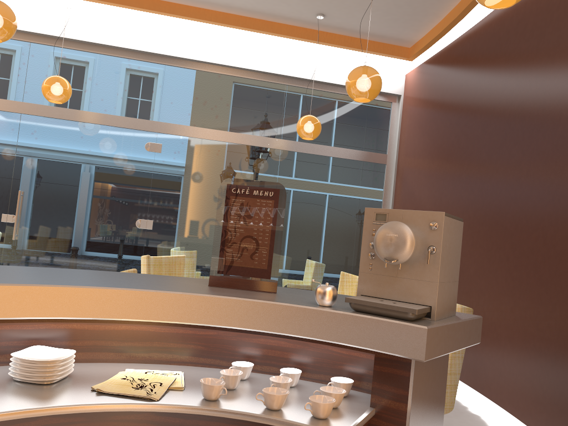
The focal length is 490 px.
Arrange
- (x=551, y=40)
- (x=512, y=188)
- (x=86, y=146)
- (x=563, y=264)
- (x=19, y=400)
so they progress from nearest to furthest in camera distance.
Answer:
(x=19, y=400), (x=563, y=264), (x=551, y=40), (x=512, y=188), (x=86, y=146)

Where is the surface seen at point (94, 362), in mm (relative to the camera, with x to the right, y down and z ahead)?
(-643, 507, 1669)

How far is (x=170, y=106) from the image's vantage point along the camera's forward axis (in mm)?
6422

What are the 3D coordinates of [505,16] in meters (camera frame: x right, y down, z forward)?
(2.12, -1.88, 4.70)

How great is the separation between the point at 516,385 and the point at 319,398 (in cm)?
313

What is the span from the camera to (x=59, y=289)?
57.3 inches

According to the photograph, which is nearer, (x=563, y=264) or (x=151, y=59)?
(x=563, y=264)

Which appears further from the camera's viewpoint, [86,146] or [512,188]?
[86,146]

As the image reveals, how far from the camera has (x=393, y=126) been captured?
7035 millimetres

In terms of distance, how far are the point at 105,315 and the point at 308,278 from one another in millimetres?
5321

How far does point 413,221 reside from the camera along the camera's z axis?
1.59 metres

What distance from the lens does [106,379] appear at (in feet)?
4.95

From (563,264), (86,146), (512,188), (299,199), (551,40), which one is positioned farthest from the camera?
(299,199)

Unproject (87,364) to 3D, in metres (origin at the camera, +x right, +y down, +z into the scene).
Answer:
(-0.66, 0.51, 1.65)

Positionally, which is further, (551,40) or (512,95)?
(512,95)

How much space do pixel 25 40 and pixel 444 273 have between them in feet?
20.6

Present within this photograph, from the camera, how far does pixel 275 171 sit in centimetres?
668

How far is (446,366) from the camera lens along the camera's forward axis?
1.76 m

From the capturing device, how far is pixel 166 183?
6388 mm

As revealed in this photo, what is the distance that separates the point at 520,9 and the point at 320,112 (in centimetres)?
292

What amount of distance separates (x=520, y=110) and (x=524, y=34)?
27.3 inches

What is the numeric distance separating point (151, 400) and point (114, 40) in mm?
5834

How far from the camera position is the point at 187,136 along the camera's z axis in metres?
6.45
